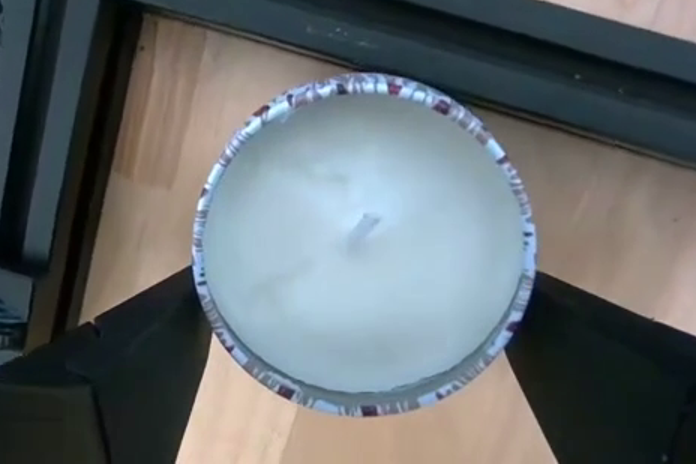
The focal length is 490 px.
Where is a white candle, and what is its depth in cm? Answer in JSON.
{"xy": [365, 230], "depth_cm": 8.8}
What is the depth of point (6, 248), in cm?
11.1
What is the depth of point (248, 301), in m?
0.09
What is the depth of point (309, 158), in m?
0.08
